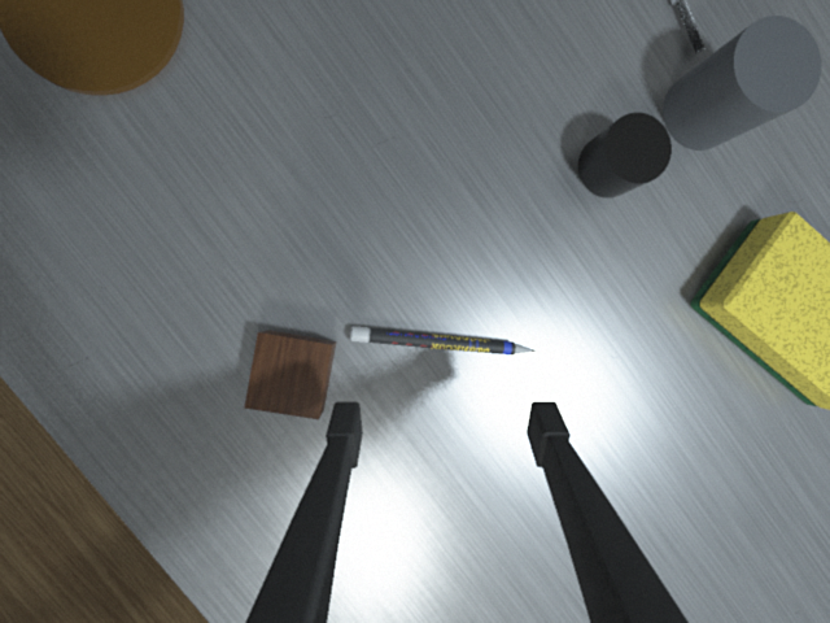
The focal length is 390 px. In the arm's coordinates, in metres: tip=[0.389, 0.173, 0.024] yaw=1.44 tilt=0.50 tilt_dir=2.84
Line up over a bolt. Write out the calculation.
Bolt: at (689, 25)
Going straight down, the gripper lands at: (427, 388)
Error right in the image ≈ 0.147 m
Error up in the image ≈ 0.202 m
Image right, in the arm's axes = (cos(yaw), sin(yaw)) = (cos(1.44), sin(1.44)) = (0.130, 0.991)
Image up, in the arm's axes = (-sin(yaw), cos(yaw)) = (-0.991, 0.130)
Move = error right × image right + error up × image up = 0.147 × (0.130, 0.991) + 0.202 × (-0.991, 0.130) = (-0.181, 0.172) m
New position = tip + move = (0.389, 0.173) + (-0.181, 0.172) = (0.208, 0.345) m
Length of the move = √((-0.181)² + 0.172²) = 0.250 m
Already lined up (within 0.02 m)? 0.250 ≥ 0.02, so no
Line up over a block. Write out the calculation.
Block: at (289, 374)
Going straight down, the gripper lands at: (427, 388)
Error right in the image ≈ -0.070 m
Error up in the image ≈ 0.012 m
Image right, in the arm's axes = (cos(yaw), sin(yaw)) = (cos(1.44), sin(1.44)) = (0.130, 0.991)
Image up, in the arm's axes = (-sin(yaw), cos(yaw)) = (-0.991, 0.130)
Move = error right × image right + error up × image up = -0.070 × (0.130, 0.991) + 0.012 × (-0.991, 0.130) = (-0.021, -0.068) m
New position = tip + move = (0.389, 0.173) + (-0.021, -0.068) = (0.368, 0.105) m
Length of the move = √((-0.021)² + (-0.068)²) = 0.071 m
Already lined up (within 0.02 m)? 0.071 ≥ 0.02, so no
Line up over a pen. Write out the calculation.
Pen: at (437, 342)
Going straight down, the gripper lands at: (427, 388)
Error right in the image ≈ 0.004 m
Error up in the image ≈ 0.027 m
Image right, in the arm's axes = (cos(yaw), sin(yaw)) = (cos(1.44), sin(1.44)) = (0.130, 0.991)
Image up, in the arm's axes = (-sin(yaw), cos(yaw)) = (-0.991, 0.130)
Move = error right × image right + error up × image up = 0.004 × (0.130, 0.991) + 0.027 × (-0.991, 0.130) = (-0.026, 0.007) m
New position = tip + move = (0.389, 0.173) + (-0.026, 0.007) = (0.363, 0.180) m
Length of the move = √((-0.026)² + 0.007²) = 0.027 m
Already lined up (within 0.02 m)? 0.027 ≥ 0.02, so no
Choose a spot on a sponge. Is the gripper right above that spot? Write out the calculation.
Sponge: at (776, 303)
Going straight down, the gripper lands at: (427, 388)
Error right in the image ≈ 0.181 m
Error up in the image ≈ 0.046 m
Image right, in the arm's axes = (cos(yaw), sin(yaw)) = (cos(1.44), sin(1.44)) = (0.130, 0.991)
Image up, in the arm's axes = (-sin(yaw), cos(yaw)) = (-0.991, 0.130)
Move = error right × image right + error up × image up = 0.181 × (0.130, 0.991) + 0.046 × (-0.991, 0.130) = (-0.022, 0.185) m
New position = tip + move = (0.389, 0.173) + (-0.022, 0.185) = (0.367, 0.358) m
Length of the move = √((-0.022)² + 0.185²) = 0.186 m
Lined up (within 0.02 m)? 0.186 ≥ 0.02, so no
